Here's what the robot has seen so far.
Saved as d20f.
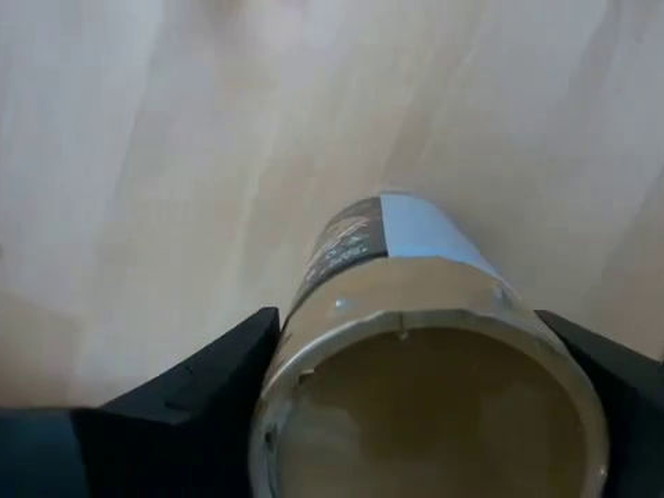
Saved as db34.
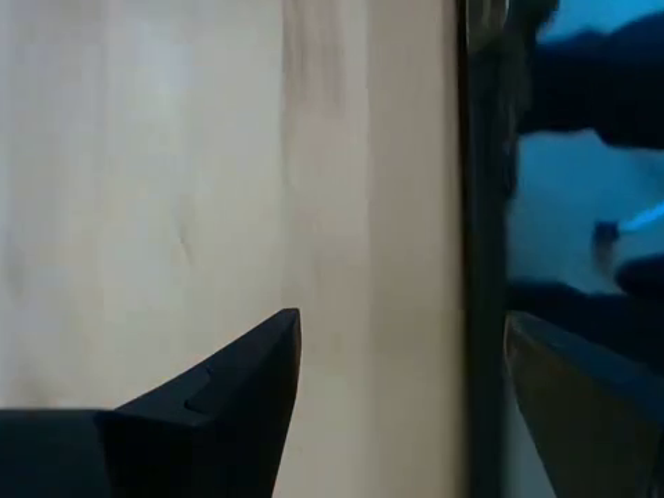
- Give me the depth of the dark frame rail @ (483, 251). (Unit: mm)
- 241 millimeters
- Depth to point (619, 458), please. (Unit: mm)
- 64 millimeters
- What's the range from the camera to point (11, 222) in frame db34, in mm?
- 237 millimeters
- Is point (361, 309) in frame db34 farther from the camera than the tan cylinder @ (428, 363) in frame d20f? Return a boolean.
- True
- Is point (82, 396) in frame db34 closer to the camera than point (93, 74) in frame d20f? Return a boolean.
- False
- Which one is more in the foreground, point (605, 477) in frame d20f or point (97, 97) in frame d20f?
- Point (605, 477) in frame d20f
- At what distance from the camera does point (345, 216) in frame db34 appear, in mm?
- 244 millimeters
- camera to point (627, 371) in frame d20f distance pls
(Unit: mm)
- 70 millimeters
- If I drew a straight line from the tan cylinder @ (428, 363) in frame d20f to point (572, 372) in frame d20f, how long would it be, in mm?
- 21 millimeters
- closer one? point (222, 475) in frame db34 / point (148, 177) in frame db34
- Point (222, 475) in frame db34
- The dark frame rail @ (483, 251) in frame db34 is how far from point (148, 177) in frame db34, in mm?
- 183 millimeters
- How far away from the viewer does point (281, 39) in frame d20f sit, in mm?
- 155 millimeters
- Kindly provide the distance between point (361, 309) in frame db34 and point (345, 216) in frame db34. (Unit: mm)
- 51 millimeters
